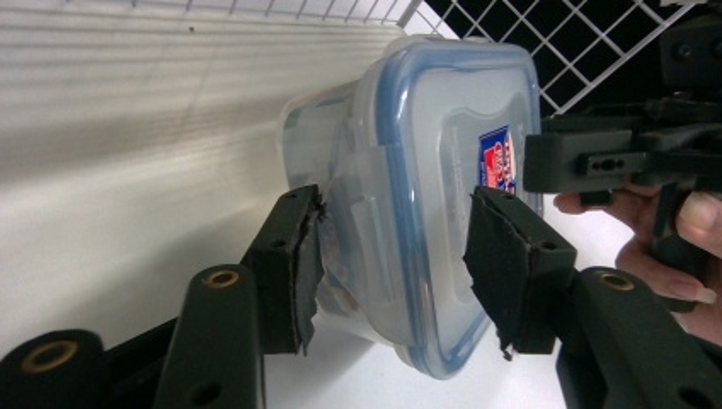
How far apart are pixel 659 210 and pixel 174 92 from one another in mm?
217

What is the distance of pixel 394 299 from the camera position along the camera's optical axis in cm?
9.1

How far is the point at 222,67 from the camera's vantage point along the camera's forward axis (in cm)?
17.6

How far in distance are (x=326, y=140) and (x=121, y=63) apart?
4.10 inches

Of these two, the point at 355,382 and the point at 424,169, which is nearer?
the point at 424,169

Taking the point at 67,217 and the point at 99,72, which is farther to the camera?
the point at 99,72

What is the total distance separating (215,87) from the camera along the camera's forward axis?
0.165 m

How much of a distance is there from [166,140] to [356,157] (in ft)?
0.292

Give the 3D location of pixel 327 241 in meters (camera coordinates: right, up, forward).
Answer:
(-0.010, -0.010, 0.105)

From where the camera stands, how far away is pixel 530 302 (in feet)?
0.240

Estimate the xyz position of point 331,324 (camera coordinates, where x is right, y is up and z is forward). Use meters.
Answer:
(-0.012, -0.047, 0.146)

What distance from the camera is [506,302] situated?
80 millimetres

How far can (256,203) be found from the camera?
0.471ft

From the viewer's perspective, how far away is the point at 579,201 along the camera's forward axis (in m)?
0.206

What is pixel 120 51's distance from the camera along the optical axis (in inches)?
5.82

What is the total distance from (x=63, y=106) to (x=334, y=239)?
0.103 meters

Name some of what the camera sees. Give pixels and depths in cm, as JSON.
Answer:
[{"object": "container", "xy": [426, 161], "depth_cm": 9.1}]

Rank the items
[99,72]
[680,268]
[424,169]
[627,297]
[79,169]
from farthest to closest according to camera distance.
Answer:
[680,268] → [99,72] → [79,169] → [424,169] → [627,297]
